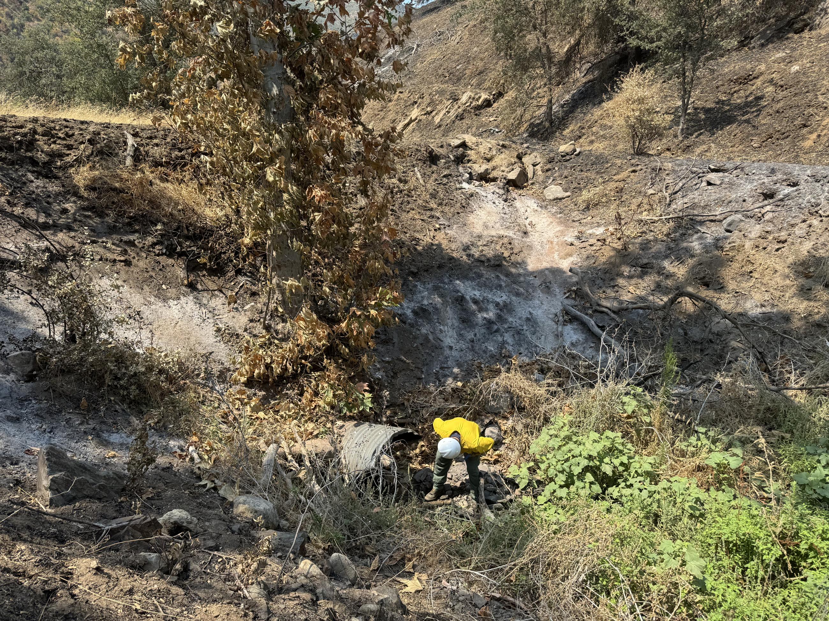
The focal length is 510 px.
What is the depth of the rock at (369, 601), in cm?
294.7
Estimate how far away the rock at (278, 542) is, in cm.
322.7
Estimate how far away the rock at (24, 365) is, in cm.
443.4
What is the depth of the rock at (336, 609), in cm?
271.9
